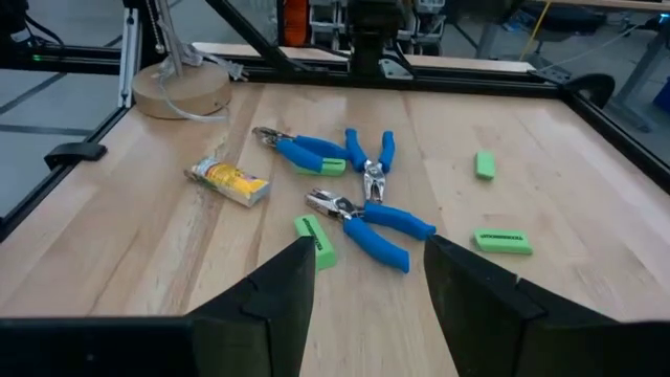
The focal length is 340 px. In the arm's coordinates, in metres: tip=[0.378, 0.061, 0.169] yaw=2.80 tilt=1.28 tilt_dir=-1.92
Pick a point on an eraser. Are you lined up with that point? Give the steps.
Eraser: at (308, 226)
Going straight down, the gripper lands: below the image
Error right in the image: about -0.033 m
Error up in the image: about 0.165 m
Image right, in the arm's axes = (cos(yaw), sin(yaw)) = (cos(2.80), sin(2.80)) = (-0.942, 0.335)
Image up, in the arm's axes = (-sin(yaw), cos(yaw)) = (-0.335, -0.942)
Move = error right * image right + error up * image up = -0.033 * (-0.942, 0.335) + 0.165 * (-0.335, -0.942) = (-0.024, -0.166) m
Goal = tip + move = (0.378, 0.061) + (-0.024, -0.166) = (0.354, -0.105) m
Length of the move = sqrt((-0.024)^2 + (-0.166)^2) = 0.168 m
Lined up (within 0.02 m)? 0.168 >= 0.02, so no
